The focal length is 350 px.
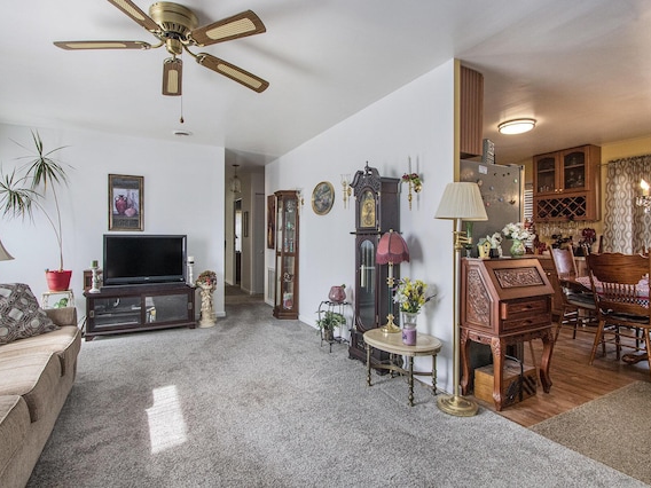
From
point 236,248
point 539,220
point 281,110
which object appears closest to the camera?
point 281,110

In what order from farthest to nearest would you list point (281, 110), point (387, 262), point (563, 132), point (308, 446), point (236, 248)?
point (236, 248)
point (563, 132)
point (281, 110)
point (387, 262)
point (308, 446)

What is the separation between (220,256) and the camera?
544 centimetres

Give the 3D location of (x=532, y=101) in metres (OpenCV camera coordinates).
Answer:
(2.14, -1.47, 3.70)

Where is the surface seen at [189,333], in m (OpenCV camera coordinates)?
(-1.75, 1.16, 4.53)

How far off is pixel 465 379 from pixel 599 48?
2.66 m

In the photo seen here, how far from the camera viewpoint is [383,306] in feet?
10.8

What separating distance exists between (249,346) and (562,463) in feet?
9.72

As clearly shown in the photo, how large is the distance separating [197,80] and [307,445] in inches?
118

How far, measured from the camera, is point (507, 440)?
85.3 inches

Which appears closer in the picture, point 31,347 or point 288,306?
point 31,347

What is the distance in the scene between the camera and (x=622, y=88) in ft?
11.0

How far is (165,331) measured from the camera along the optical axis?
4.63 metres

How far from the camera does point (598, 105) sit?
379 cm

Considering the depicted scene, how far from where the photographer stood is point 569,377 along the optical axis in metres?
3.16

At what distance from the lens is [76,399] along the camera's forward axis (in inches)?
104

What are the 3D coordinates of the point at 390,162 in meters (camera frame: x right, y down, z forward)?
(0.64, -0.81, 3.52)

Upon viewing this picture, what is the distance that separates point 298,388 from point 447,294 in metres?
1.43

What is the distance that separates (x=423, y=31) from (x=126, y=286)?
4.27 metres

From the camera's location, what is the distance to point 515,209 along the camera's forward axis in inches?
129

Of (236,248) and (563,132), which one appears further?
(236,248)

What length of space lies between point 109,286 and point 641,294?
18.4ft

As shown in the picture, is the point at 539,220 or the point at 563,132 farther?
the point at 539,220
